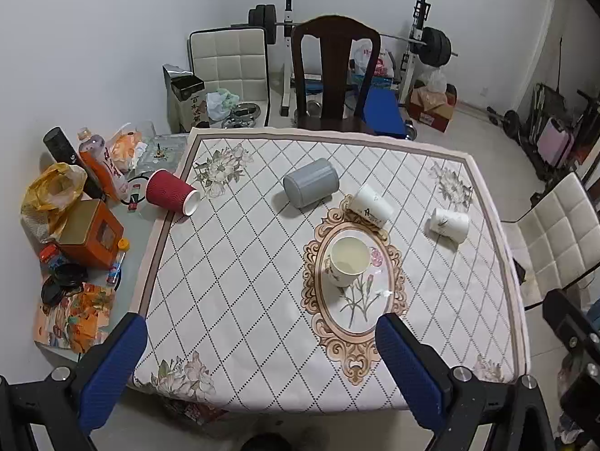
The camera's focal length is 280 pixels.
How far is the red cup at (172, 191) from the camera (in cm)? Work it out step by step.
Physical span ≈ 7.4 cm
Opposite edges: (166, 208), (178, 177)
Apparent span = √((178 − 166)² + (208 − 177)²) = 33 px
Distance = focal length × physical span ÷ apparent span = 280 × 7.4 ÷ 33 = 62.8 cm
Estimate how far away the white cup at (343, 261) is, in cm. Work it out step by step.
Physical span ≈ 8.7 cm
Opposite edges: (328, 277), (363, 242)
Apparent span = √((363 − 328)² + (277 − 242)²) = 49 px
Distance = focal length × physical span ÷ apparent span = 280 × 8.7 ÷ 49 = 49.7 cm
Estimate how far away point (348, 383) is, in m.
0.419
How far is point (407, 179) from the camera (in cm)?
65.4
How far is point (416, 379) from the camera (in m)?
0.073
